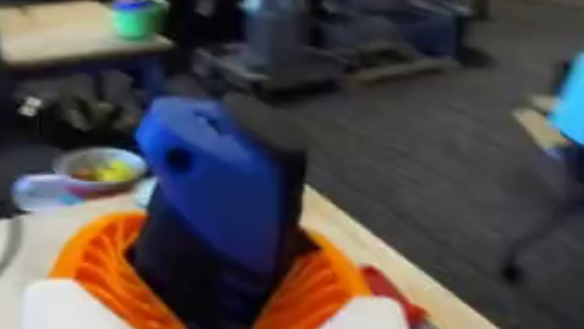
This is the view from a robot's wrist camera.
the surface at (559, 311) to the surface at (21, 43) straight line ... 87 in
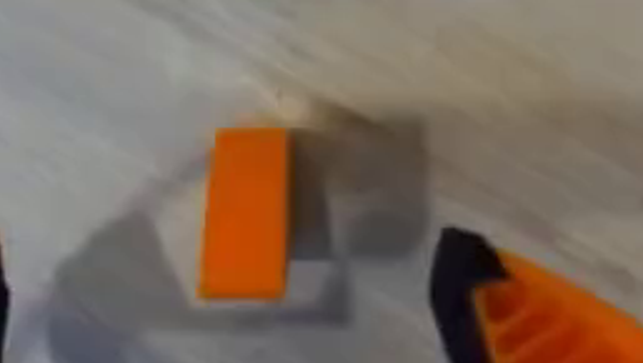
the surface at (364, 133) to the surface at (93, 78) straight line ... 3 in
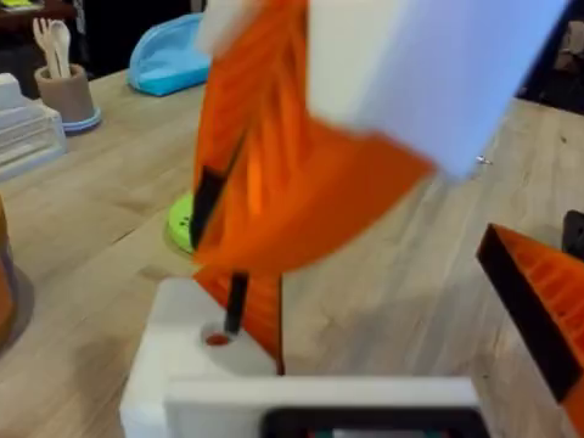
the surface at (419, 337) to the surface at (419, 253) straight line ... 4 in
